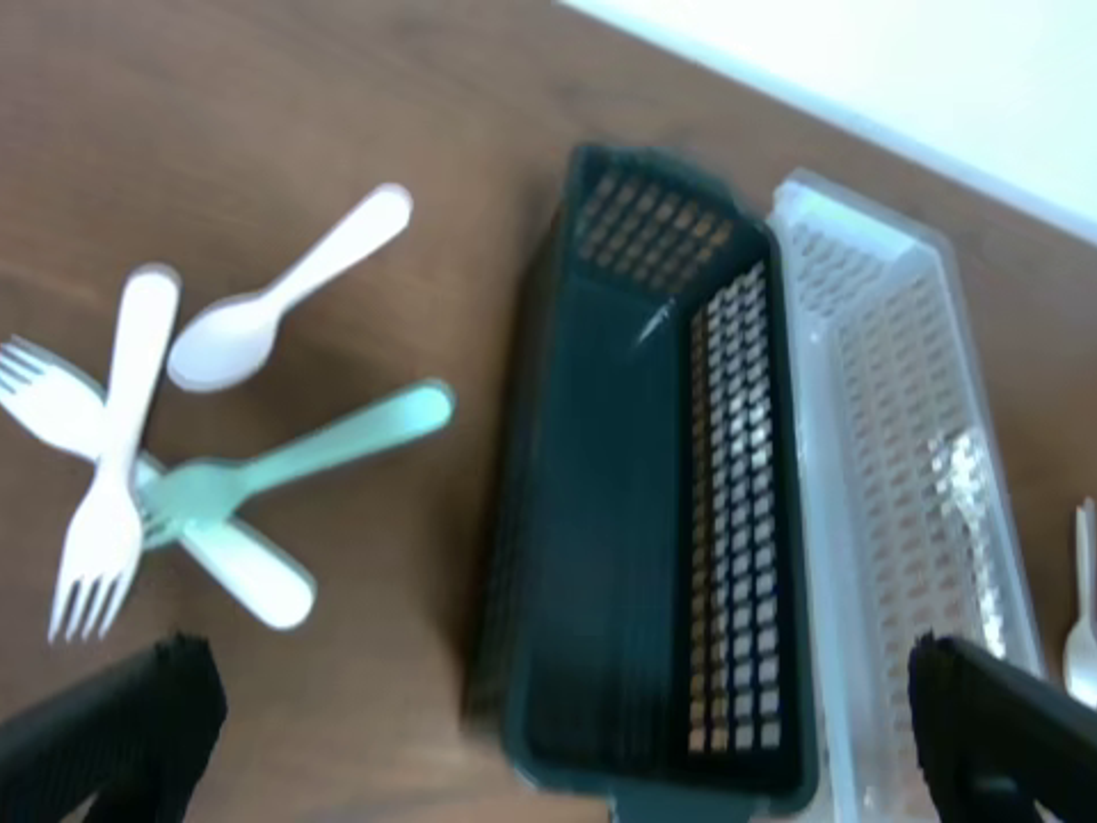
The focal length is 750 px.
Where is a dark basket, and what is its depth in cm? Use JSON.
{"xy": [638, 677], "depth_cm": 35.0}
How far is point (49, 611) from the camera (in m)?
0.265
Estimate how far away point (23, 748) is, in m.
0.063
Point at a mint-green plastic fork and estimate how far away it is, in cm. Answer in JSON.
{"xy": [197, 494], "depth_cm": 29.2}
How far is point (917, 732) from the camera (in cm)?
9.3
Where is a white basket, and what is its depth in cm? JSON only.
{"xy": [913, 556], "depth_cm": 39.7}
